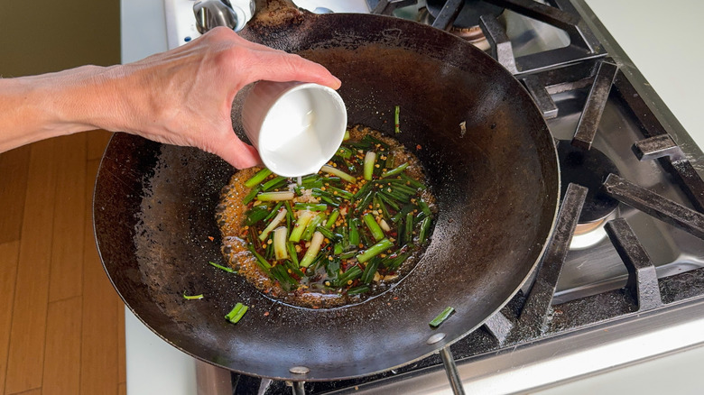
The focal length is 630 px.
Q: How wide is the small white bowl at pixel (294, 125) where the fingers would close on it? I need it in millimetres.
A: approximately 68 mm
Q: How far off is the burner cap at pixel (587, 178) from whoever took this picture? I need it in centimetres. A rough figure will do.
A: approximately 47 cm
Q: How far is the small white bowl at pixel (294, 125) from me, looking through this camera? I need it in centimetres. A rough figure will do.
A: approximately 46 cm
